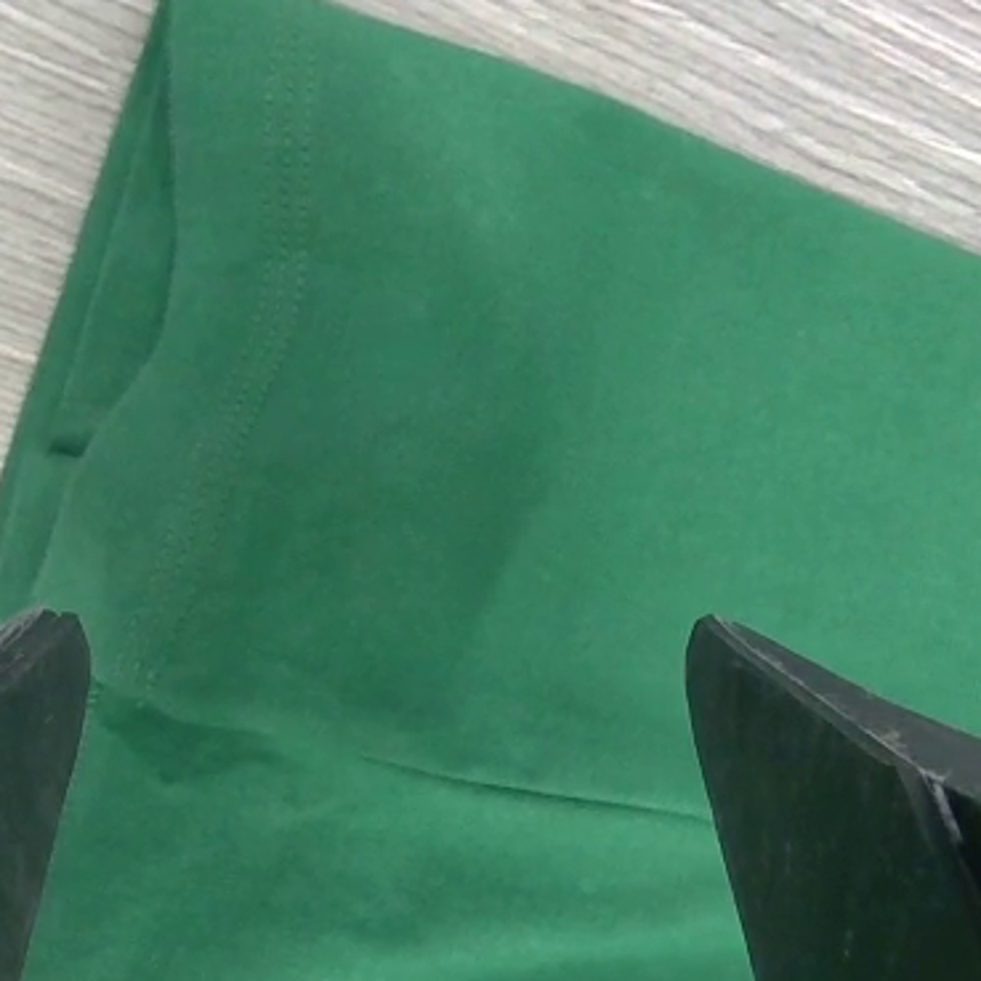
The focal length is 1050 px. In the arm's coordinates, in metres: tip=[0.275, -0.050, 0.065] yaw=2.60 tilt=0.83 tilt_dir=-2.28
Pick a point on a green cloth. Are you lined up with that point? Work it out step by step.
Green cloth: at (455, 378)
Going straight down, the gripper lands at: (342, 596)
Gap right in the picture ≈ 0.022 m
Gap up in the picture ≈ 0.041 m
Picture right, in the arm's axes = (cos(yaw), sin(yaw)) = (cos(2.60), sin(2.60)) = (-0.857, 0.516)
Picture up, in the arm's axes = (-sin(yaw), cos(yaw)) = (-0.516, -0.857)
Move = gap right × picture right + gap up × picture up = 0.022 × (-0.857, 0.516) + 0.041 × (-0.516, -0.857) = (-0.040, -0.024) m
New position = tip + move = (0.275, -0.050) + (-0.040, -0.024) = (0.235, -0.074) m
Length of the move = √((-0.040)² + (-0.024)²) = 0.047 m
Lined up (within 0.02 m)? 0.047 ≥ 0.02, so no
